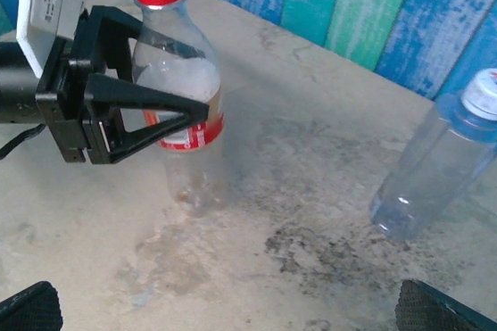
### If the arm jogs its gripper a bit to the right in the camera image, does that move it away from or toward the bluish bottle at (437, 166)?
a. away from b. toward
b. toward

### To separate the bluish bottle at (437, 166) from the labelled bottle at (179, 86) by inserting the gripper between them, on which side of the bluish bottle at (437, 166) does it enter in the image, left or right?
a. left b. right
a. left

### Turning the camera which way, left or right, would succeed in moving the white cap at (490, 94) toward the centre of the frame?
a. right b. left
a. right

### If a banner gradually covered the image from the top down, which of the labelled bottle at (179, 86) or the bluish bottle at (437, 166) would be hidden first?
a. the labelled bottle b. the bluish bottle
a. the labelled bottle

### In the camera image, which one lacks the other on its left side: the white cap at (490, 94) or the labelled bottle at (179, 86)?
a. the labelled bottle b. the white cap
a. the labelled bottle

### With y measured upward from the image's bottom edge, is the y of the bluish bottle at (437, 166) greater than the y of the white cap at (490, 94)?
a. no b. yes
a. no

